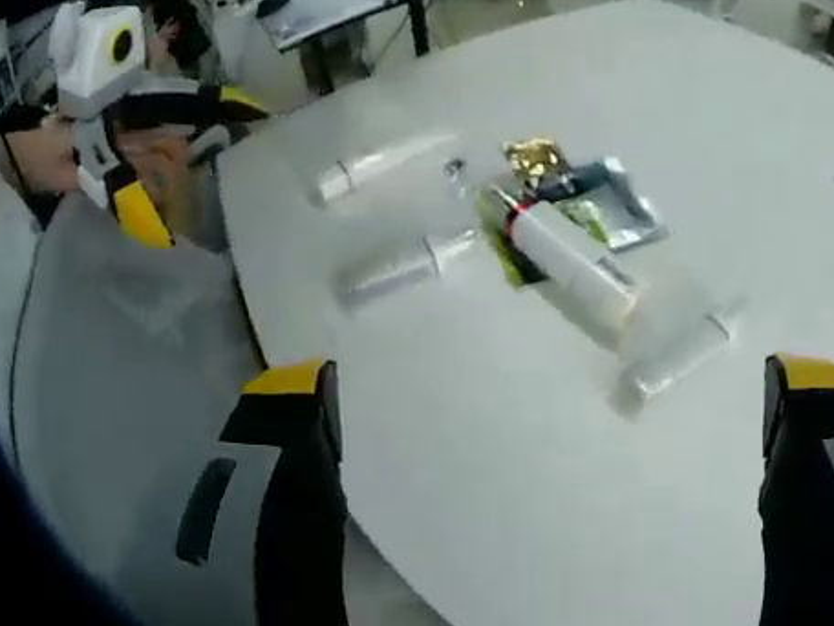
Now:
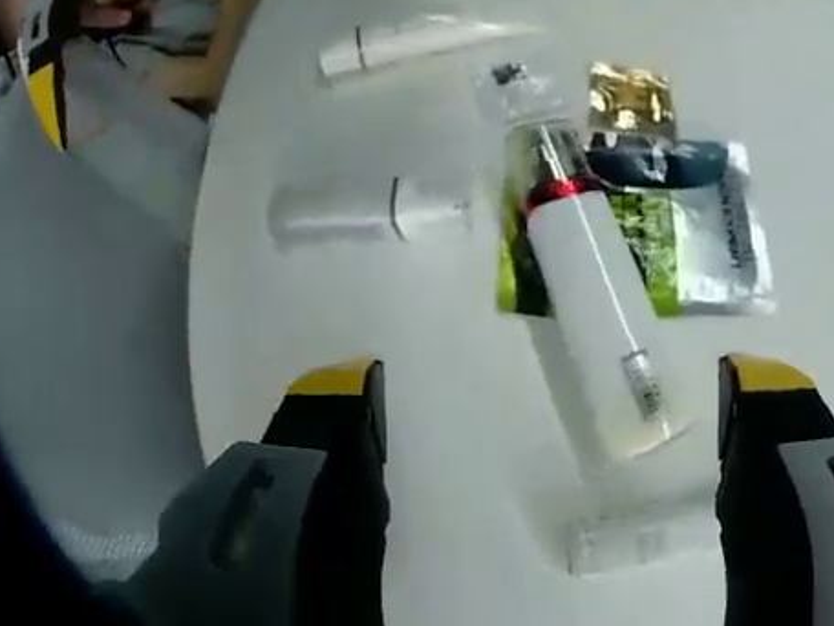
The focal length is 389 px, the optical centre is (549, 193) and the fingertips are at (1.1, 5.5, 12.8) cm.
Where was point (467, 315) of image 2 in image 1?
[496, 298]
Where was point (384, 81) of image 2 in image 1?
[366, 193]
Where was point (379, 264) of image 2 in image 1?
[427, 292]
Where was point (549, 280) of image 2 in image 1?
[537, 261]
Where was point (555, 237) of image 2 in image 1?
[531, 230]
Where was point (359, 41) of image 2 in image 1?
[344, 169]
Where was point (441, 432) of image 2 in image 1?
[512, 365]
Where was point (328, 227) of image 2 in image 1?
[389, 278]
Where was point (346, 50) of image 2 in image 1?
[338, 177]
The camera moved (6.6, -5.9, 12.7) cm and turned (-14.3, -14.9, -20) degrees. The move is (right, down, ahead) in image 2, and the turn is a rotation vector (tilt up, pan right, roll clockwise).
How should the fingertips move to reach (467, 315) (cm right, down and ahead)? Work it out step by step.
In image 1: (496, 298)
Lens distortion: small
Corrected for the turn = (496, 298) rotated by (14.3, 14.9, 20) degrees = (581, 193)
Disparity in y = 193 - 315 = -122 px
Pixels from centre = 193 - 193 = 0 px
Depth = (focal length · move down - pixels from centre · move ahead) / disparity = (389 · (-5.9) - 0 · 12.7) / (-122) = (-2295.1 - 0) / (-122) = -2295.1 / (-122) = 18.8 cm
Right of the camera ≈ -4.2 cm
Down from the camera ≈ 6.3 cm
From the fingertips = (right, down, depth) - fingertips = (-4.2, 6.3, 18.8) - (1.1, 5.5, 12.8) = (-5.3, 0.8, 6.0) cm
Would closing now pinch that exact spot? no
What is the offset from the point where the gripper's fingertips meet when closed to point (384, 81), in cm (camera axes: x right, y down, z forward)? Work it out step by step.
In image 1: (366, 193)
Lens distortion: significant, but it mostly cancels in the depth
Corrected for the turn = (366, 193) rotated by (14.3, 14.9, 20) degrees = (498, 55)
Disparity in x = 498 - 384 = 114 px
Pixels from centre = 498 - 549 = -51 px
Depth = (focal length · move right - pixels from centre · move ahead) / disparity = (389 · 6.6 - (-51) · 12.7) / 114 = (2567.4 - (-647.7)) / 114 = 3215.1 / 114 = 28.2 cm
Right of the camera ≈ -13.1 cm
Down from the camera ≈ -8.9 cm
From the fingertips = (right, down, depth) - fingertips = (-13.1, -8.9, 28.2) - (1.1, 5.5, 12.8) = (-14.2, -14.4, 15.4) cm
Would closing now pinch that exact spot? no
